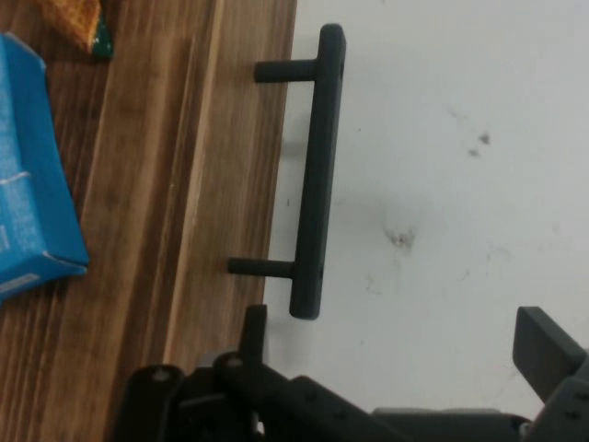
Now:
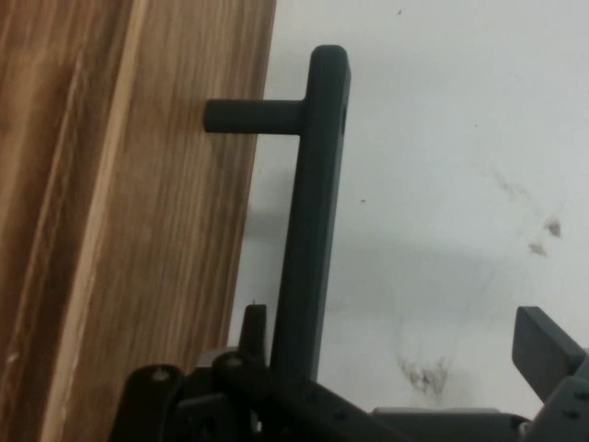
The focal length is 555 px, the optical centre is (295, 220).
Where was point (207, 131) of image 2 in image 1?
[256, 81]
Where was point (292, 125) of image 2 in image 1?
[309, 75]
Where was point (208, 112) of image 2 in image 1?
[257, 70]
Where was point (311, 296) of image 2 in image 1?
[323, 172]
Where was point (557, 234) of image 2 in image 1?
[487, 143]
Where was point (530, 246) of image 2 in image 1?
[469, 152]
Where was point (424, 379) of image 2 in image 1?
[400, 240]
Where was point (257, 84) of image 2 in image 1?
[285, 54]
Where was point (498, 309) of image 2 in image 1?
[448, 193]
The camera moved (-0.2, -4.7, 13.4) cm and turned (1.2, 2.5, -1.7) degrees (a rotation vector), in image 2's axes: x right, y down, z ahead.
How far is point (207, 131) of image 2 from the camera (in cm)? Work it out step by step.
Match in image 1: (256, 81)
Lens distortion: small
Corrected for the turn = (256, 81) rotated by (-1.2, -2.5, 1.7) degrees = (236, 91)
Disparity in y = 91 − 131 = -40 px
Pixels from centre = 91 − 220 = -129 px
Depth = (focal length × move down − pixels from centre × move ahead) ÷ disparity = (555 × (-4.7) − (-129) × 13.4) ÷ (-40) = (-2608.5 − (-1728.6)) ÷ (-40) = -879.9 ÷ (-40) = 22.0 cm
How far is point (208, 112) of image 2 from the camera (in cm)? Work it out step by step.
Match in image 1: (257, 70)
Lens distortion: small
Corrected for the turn = (257, 70) rotated by (-1.2, -2.5, 1.7) degrees = (237, 80)
Disparity in y = 80 − 112 = -32 px
Pixels from centre = 80 − 220 = -140 px
Depth = (focal length × move down − pixels from centre × move ahead) ÷ disparity = (555 × (-4.7) − (-140) × 13.4) ÷ (-32) = (-2608.5 − (-1876)) ÷ (-32) = -732.5 ÷ (-32) = 22.9 cm
